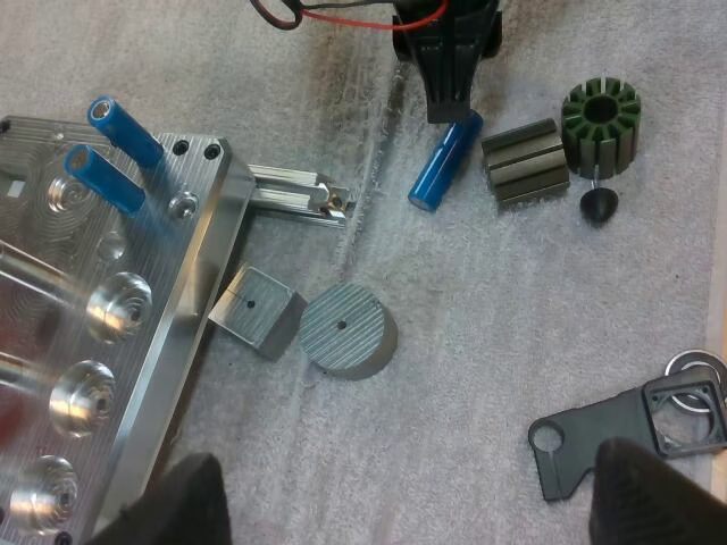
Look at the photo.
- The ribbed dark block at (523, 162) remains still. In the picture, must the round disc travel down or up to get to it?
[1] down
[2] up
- 2
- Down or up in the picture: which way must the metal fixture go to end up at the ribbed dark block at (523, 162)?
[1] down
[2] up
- 2
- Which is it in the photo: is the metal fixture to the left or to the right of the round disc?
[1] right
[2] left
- 2
